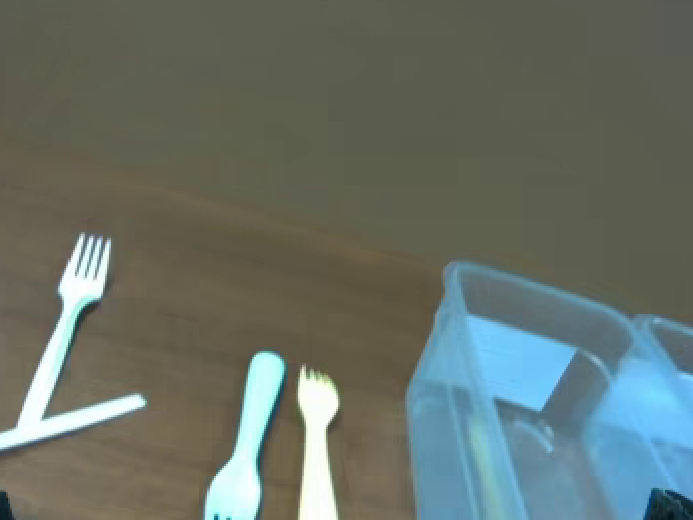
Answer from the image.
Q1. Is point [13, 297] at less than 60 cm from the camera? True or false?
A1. true

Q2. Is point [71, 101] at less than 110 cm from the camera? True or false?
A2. true

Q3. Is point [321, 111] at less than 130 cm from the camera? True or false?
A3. true

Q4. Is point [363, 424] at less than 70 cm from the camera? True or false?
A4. true

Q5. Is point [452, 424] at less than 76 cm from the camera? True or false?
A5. true

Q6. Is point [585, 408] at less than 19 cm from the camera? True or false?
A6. false

